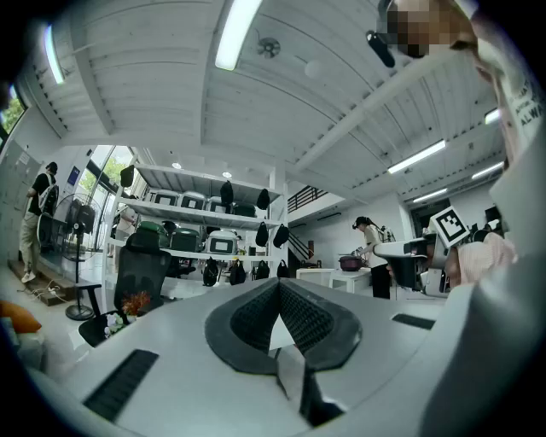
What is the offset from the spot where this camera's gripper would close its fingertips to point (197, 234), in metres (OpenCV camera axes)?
(-0.839, 0.130, 1.141)

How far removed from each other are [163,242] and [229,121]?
1870 millimetres

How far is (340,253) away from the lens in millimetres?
4265

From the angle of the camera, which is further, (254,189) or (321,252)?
(321,252)

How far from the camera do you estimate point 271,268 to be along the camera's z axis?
6.179 feet

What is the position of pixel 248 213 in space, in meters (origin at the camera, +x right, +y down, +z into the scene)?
(-0.332, -0.042, 1.589)

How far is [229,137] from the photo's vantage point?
194.2 cm

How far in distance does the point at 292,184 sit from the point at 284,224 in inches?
146.35

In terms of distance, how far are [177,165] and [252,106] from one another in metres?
3.216

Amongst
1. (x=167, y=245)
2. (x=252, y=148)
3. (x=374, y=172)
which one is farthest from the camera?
(x=374, y=172)

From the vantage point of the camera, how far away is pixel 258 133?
6.219 feet

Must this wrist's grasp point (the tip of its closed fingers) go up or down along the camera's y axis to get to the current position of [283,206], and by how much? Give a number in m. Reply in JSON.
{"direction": "up", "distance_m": 0.187}

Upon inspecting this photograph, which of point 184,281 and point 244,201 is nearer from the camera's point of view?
point 184,281

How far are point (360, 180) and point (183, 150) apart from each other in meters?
3.966

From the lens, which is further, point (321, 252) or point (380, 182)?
point (321, 252)

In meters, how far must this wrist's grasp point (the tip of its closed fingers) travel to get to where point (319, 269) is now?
1.474

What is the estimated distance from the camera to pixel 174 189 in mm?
1516

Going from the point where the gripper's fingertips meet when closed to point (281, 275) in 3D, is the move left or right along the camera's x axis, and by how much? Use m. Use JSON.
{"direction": "right", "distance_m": 0.067}

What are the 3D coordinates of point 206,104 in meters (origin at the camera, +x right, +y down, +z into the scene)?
(-0.951, -1.553, 1.305)

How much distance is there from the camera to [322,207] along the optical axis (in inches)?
175.35

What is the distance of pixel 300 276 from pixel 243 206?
1093 millimetres

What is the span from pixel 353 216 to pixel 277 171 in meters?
3.419

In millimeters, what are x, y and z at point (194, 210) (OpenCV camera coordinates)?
(-800, -68, 1163)

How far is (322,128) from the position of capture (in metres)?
1.727

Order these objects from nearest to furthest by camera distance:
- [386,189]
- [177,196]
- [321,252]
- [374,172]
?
[177,196], [374,172], [386,189], [321,252]

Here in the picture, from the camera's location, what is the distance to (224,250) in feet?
4.153

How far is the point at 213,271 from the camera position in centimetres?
106.4
